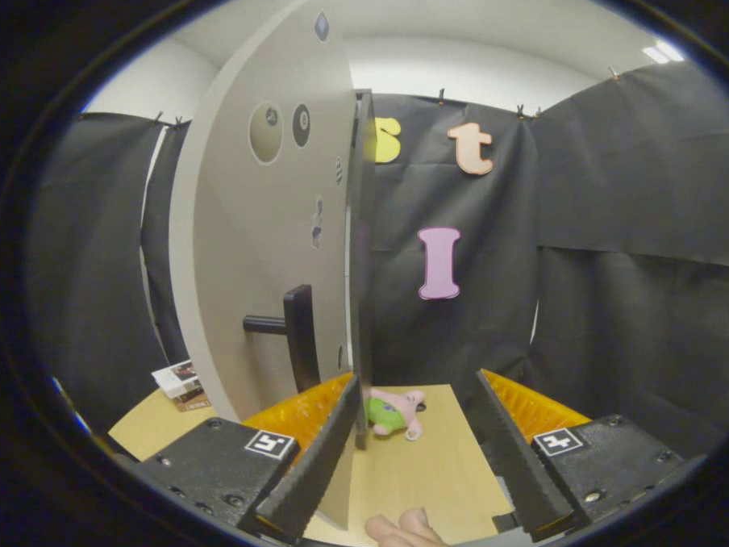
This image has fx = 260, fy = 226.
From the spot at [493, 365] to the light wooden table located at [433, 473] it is 74.6 cm.
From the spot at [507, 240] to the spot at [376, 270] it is 56.2 cm.
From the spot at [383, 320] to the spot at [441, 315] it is 24.0 cm.
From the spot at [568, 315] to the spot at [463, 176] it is 75.5 cm.
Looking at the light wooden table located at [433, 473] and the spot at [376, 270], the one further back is the spot at [376, 270].
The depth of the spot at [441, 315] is 103.6 cm.
